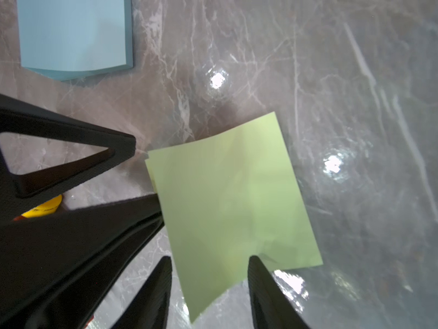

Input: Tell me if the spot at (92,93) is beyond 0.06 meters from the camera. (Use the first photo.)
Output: Yes
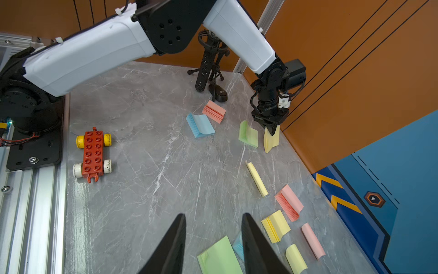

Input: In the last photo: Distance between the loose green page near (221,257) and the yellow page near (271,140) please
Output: About 0.397 meters
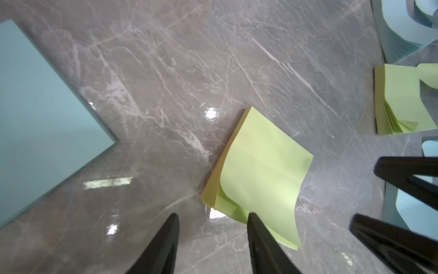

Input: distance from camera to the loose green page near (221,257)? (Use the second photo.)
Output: About 0.320 meters
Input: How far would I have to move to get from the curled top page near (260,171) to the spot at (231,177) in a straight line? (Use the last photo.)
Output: About 0.027 meters
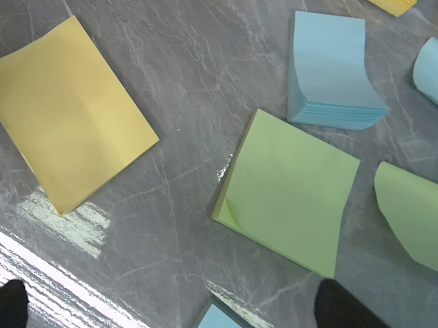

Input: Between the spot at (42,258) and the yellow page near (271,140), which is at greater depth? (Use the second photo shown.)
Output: The yellow page near (271,140)
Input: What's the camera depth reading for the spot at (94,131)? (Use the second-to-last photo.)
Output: About 0.090 meters
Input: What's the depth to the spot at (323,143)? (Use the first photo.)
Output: About 0.100 meters
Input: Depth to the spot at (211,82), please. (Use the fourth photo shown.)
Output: About 0.212 meters
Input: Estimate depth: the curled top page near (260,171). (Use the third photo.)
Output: About 0.122 meters
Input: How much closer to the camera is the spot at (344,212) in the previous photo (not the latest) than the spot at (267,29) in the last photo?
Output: 0.054 meters
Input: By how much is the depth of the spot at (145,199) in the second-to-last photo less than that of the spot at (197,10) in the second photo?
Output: 0.101 meters
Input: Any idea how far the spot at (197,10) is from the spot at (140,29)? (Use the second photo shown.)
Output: About 0.084 meters
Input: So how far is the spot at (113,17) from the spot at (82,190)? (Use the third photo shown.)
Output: About 0.104 meters
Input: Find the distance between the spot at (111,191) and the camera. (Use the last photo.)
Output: About 0.197 meters
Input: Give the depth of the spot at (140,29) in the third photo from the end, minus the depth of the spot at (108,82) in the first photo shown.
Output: 0.082 meters
